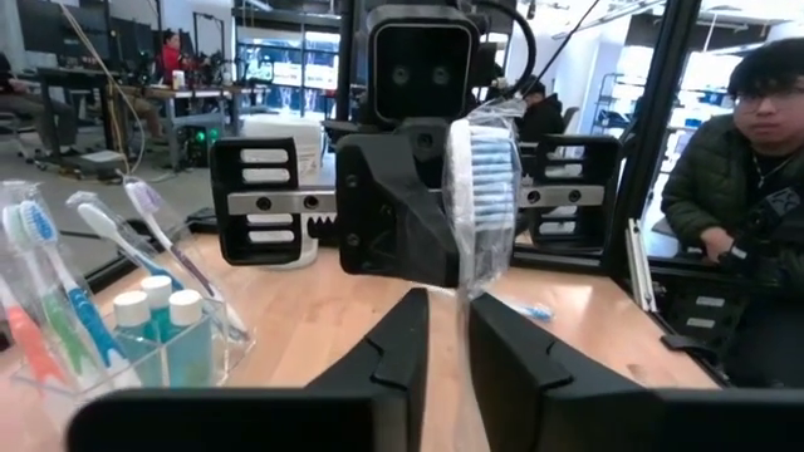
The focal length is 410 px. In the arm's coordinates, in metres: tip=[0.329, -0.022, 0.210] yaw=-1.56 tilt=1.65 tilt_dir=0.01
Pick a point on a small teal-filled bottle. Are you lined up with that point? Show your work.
Small teal-filled bottle: at (189, 344)
Spot straight below the gripper: (442, 300)
Error right in the picture: about -0.167 m
Error up in the picture: about 0.180 m (as if seen from straight overhead; perspective puts the point's pixel below the landing spot)
Picture right, in the arm's axes = (cos(yaw), sin(yaw)) = (cos(-1.56), sin(-1.56)) = (0.011, -1.000)
Picture up, in the arm's axes = (-sin(yaw), cos(yaw)) = (1.000, 0.011)
Move = error right * picture right + error up * picture up = -0.167 * (0.011, -1.000) + 0.180 * (1.000, 0.011) = (0.178, 0.169) m
New position = tip + move = (0.329, -0.022) + (0.178, 0.169) = (0.507, 0.147) m
Distance to move = sqrt(0.178^2 + 0.169^2) = 0.245 m
Lined up (within 0.02 m)? 0.245 >= 0.02, so no
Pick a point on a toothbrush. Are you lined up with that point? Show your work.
Toothbrush: at (40, 230)
Spot straight below the gripper: (442, 300)
Error right in the picture: about -0.247 m
Error up in the picture: about 0.156 m
Picture right, in the arm's axes = (cos(yaw), sin(yaw)) = (cos(-1.56), sin(-1.56)) = (0.011, -1.000)
Picture up, in the arm's axes = (-sin(yaw), cos(yaw)) = (1.000, 0.011)
Move = error right * picture right + error up * picture up = -0.247 * (0.011, -1.000) + 0.156 * (1.000, 0.011) = (0.153, 0.249) m
New position = tip + move = (0.329, -0.022) + (0.153, 0.249) = (0.482, 0.227) m
Distance to move = sqrt(0.153^2 + 0.249^2) = 0.292 m
Lined up (within 0.02 m)? 0.292 >= 0.02, so no
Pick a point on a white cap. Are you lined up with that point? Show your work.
White cap: at (185, 300)
Spot straight below the gripper: (442, 300)
Error right in the picture: about -0.175 m
Error up in the picture: about 0.192 m
Picture right, in the arm's axes = (cos(yaw), sin(yaw)) = (cos(-1.56), sin(-1.56)) = (0.011, -1.000)
Picture up, in the arm's axes = (-sin(yaw), cos(yaw)) = (1.000, 0.011)
Move = error right * picture right + error up * picture up = -0.175 * (0.011, -1.000) + 0.192 * (1.000, 0.011) = (0.190, 0.177) m
New position = tip + move = (0.329, -0.022) + (0.190, 0.177) = (0.519, 0.155) m
Distance to move = sqrt(0.190^2 + 0.177^2) = 0.260 m
Lined up (within 0.02 m)? 0.260 >= 0.02, so no
